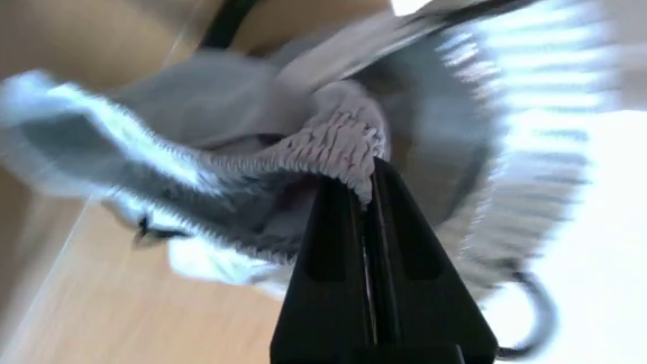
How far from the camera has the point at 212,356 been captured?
0.737 m

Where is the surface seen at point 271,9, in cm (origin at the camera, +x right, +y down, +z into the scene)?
(-8.8, -29.3, 61.7)

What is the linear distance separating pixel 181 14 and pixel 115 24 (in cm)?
9.2

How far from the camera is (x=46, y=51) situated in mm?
488

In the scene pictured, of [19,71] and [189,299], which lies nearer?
[19,71]

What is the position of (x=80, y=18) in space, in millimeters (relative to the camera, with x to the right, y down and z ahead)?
(-328, -221, 493)

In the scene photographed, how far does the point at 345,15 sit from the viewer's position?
0.669 meters

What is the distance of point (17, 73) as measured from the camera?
19.03 inches

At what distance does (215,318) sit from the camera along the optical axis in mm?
721

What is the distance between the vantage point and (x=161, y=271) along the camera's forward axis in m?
0.654

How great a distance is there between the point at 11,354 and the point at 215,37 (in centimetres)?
58.2

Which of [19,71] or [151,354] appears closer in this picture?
[19,71]

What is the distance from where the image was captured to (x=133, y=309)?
63.7 centimetres

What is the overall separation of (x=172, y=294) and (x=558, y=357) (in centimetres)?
74.8

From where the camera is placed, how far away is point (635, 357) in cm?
62.4

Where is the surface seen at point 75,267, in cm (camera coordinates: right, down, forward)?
(-39.1, 13.6, 57.9)

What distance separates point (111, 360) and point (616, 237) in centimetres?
97.3

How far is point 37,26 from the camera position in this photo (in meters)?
0.476

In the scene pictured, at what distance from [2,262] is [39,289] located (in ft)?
0.210

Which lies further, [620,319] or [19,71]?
[620,319]

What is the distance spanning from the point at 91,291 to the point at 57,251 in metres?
0.085
